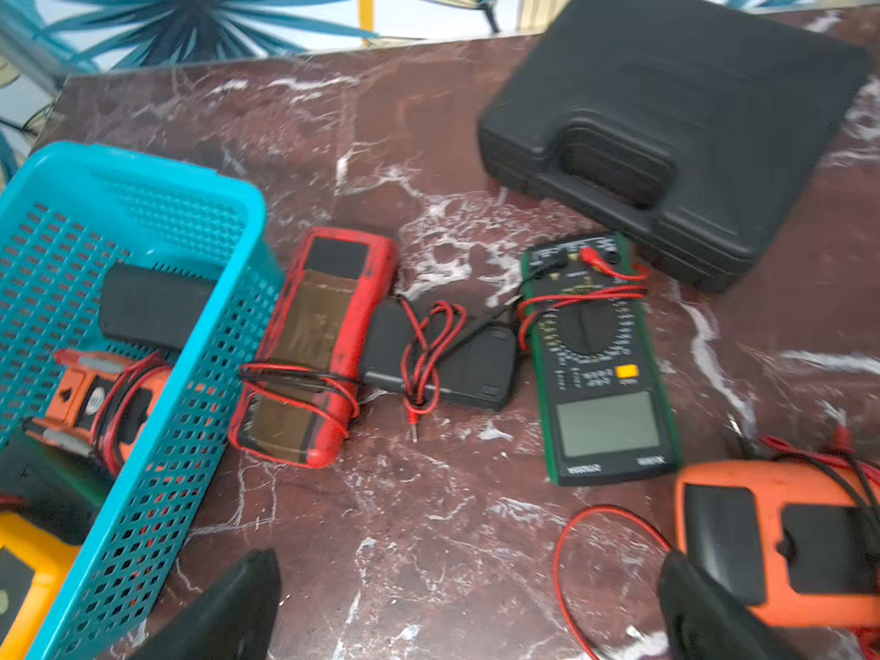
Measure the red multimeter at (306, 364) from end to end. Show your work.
Actual size ≈ 18.6 cm
Edge pixels: (280, 462), (344, 229)
Size in pixels = √((344 − 280)² + (462 − 229)²) = 242 px
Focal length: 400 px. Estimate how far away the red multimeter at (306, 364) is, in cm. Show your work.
Distance = focal length × actual size ÷ size in pixels = 400 × 18.6 ÷ 242 = 30.7 cm
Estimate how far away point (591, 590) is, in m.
0.27
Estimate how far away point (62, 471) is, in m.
0.31
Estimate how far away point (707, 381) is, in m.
0.29
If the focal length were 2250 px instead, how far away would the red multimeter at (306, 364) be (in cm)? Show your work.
Distance = focal length × actual size ÷ size in pixels = 2250 × 18.6 ÷ 242 = 172.9 cm
